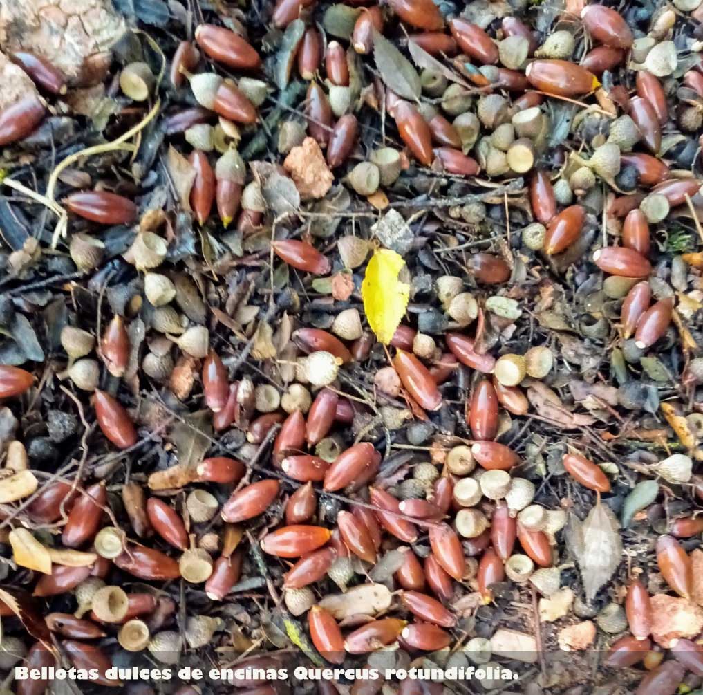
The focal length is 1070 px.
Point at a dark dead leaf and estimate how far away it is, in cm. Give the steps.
Location: (395, 68)
Edge pixels: (373, 32), (416, 99)
Size in the image = sqrt((416 - 373)^2 + (99 - 32)^2) = 80 px
Real size ≈ 3.4 cm
Depth = focal length * real size / size in the image = 1070 * 3.4 / 80 = 45.5 cm
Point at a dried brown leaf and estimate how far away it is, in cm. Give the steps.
Location: (598, 548)
Edge pixels: (591, 600), (603, 504)
Size in the image = sqrt((603 - 591)^2 + (600 - 504)^2) = 97 px
Real size ≈ 3.8 cm
Depth = focal length * real size / size in the image = 1070 * 3.8 / 97 = 41.9 cm
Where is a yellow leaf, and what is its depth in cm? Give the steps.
Location: (384, 293)
Edge pixels: (384, 248), (384, 343)
Size in the image = 343 - 248 = 95 px
Real size ≈ 3.9 cm
Depth = focal length * real size / size in the image = 1070 * 3.9 / 95 = 43.9 cm
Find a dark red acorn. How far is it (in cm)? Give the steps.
Location: (85, 516)
Edge pixels: (68, 547), (104, 483)
Size in the image = sqrt((104 - 68)^2 + (547 - 483)^2) = 73 px
Real size ≈ 2.8 cm
Depth = focal length * real size / size in the image = 1070 * 2.8 / 73 = 41.0 cm
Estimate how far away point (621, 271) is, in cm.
43.7
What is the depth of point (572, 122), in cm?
45.3
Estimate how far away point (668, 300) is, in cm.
43.2
